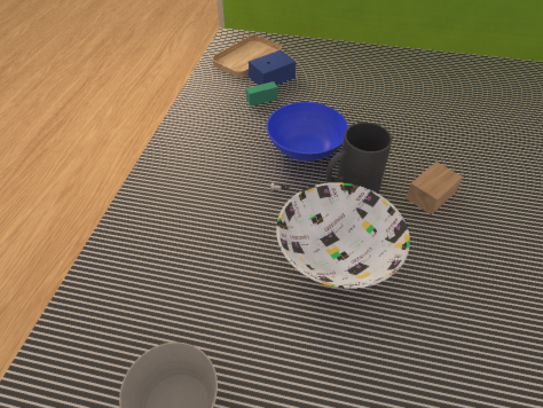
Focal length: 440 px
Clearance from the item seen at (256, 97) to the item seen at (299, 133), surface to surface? Around 3.6 inches
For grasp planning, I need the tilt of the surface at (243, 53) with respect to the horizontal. Around 1 degree
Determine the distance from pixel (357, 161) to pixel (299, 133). Around 7.9 inches
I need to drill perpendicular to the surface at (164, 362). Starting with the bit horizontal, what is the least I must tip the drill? Around 14 degrees
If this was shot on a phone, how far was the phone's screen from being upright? Around 49 degrees
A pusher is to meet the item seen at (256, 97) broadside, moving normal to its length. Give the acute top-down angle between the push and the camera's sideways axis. Around 67 degrees
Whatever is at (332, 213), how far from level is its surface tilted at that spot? Around 45 degrees
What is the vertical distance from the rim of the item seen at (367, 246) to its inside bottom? Around 2.3 inches
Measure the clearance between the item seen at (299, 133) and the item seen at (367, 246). Around 3.4 inches
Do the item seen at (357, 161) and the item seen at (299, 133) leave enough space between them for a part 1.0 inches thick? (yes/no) No
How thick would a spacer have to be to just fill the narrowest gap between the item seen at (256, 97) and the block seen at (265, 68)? Around 0.9 inches
